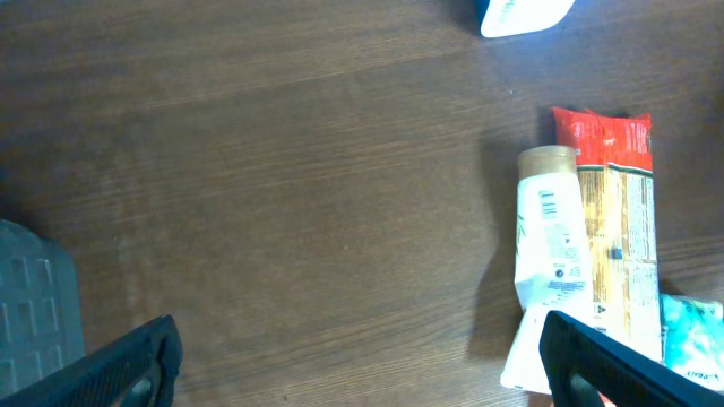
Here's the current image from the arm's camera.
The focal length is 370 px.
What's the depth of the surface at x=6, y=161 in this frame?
about 34.9 centimetres
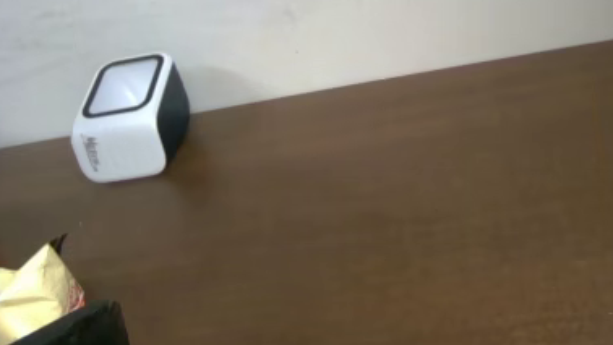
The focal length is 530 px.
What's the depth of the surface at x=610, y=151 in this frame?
about 39.2 centimetres
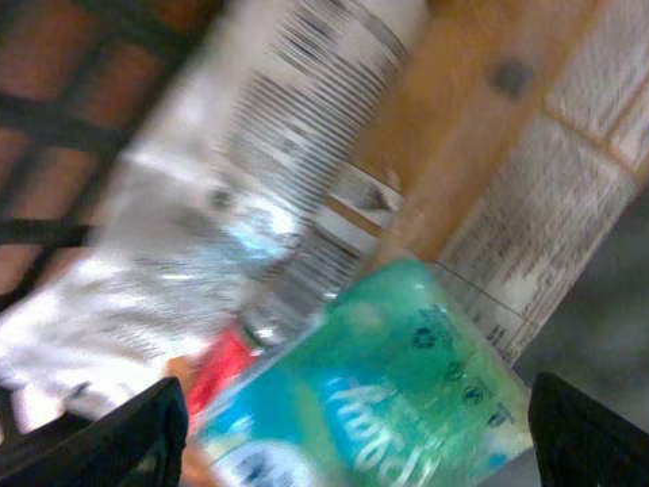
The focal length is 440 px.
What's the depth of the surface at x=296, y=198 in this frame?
about 13.9 centimetres
